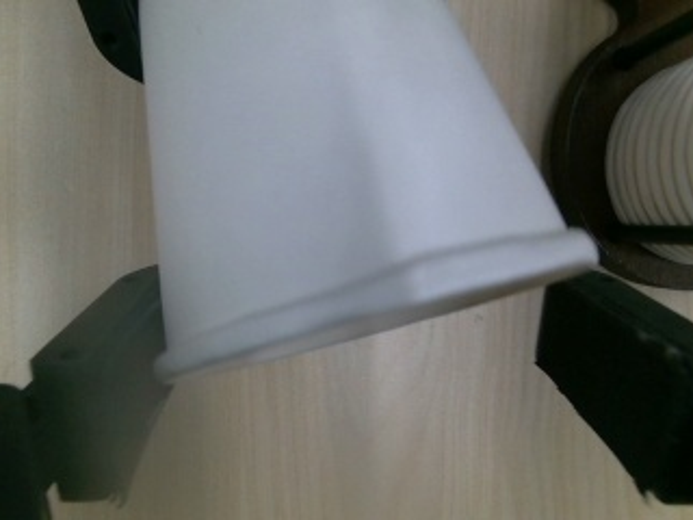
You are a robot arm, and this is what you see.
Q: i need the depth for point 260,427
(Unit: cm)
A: 17.7 centimeters.
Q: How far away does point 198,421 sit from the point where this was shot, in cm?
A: I'd estimate 17.3 centimeters.
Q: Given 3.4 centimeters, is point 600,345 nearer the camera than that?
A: Nope.
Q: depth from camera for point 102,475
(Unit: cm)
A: The camera is 6.6 centimeters from point 102,475.
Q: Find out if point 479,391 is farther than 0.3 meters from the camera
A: Nope.
